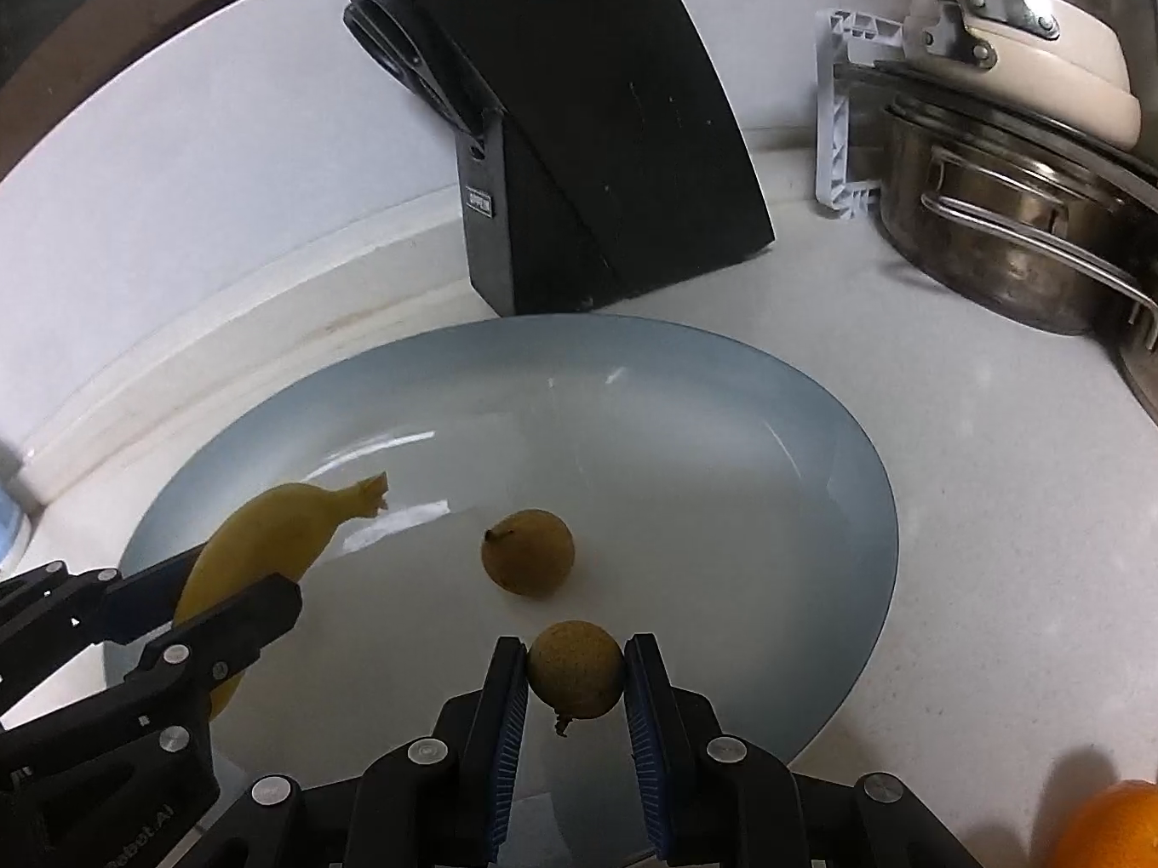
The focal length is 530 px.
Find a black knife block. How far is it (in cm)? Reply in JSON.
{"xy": [606, 175], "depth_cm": 20.7}
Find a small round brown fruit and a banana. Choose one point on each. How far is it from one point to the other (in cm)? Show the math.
Small round brown fruit: at (530, 547), depth ≈ 14.7 cm
Banana: at (284, 528), depth ≈ 13.6 cm
Difference in the image plane ≈ 7.2 cm
Depth difference = 14.7 - 13.6 = 1.1 cm
Total distance = √(difference in the image plane² + depth difference²) = √(7.2² + 1.1²) = 7.3 cm
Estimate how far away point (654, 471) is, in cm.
18.3
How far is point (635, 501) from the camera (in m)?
0.177
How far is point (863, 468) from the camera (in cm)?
14.3
